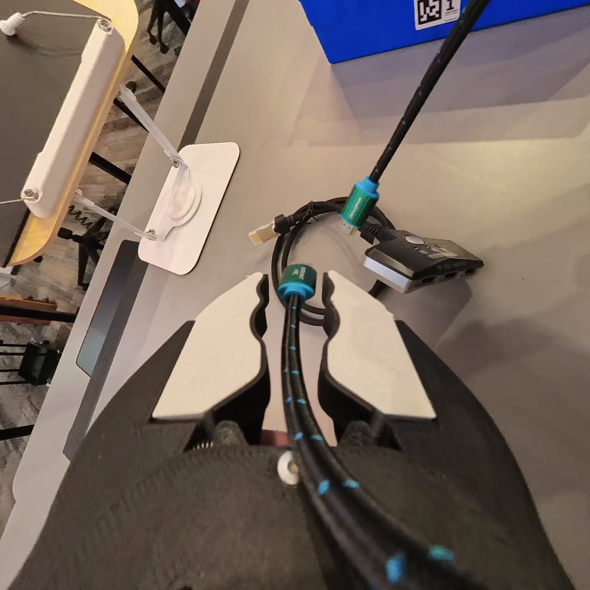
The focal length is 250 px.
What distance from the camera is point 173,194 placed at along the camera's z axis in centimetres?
42.8

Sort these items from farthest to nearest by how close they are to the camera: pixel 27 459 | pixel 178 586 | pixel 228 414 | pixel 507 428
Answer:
pixel 27 459 → pixel 507 428 → pixel 228 414 → pixel 178 586

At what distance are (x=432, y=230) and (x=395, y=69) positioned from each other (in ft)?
0.690

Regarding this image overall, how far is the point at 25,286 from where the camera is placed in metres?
2.614

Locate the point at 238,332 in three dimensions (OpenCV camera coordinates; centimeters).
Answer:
(-2.0, 1.3, 8.7)

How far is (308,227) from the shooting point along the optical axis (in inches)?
11.60

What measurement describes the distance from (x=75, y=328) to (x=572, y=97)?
2.535 feet

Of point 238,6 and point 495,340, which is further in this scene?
point 238,6

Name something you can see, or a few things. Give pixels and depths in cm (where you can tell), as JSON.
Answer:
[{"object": "black board", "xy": [32, 80], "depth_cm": 24.6}, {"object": "blue bin", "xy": [367, 29], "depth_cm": 28.0}, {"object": "black HDMI switch", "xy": [424, 258], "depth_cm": 16.3}, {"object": "black braided HDMI cable", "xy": [292, 367]}]

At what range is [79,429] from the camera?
417mm

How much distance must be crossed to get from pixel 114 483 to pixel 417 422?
0.221 ft

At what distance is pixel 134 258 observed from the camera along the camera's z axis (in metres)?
0.460

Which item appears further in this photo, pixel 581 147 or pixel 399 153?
pixel 399 153

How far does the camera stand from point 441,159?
241 mm

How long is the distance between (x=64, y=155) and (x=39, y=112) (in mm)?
51

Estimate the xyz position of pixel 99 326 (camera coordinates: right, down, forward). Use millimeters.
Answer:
(-366, 59, 462)

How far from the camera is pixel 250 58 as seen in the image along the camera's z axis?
17.07 inches

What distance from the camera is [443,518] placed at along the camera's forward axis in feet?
0.139
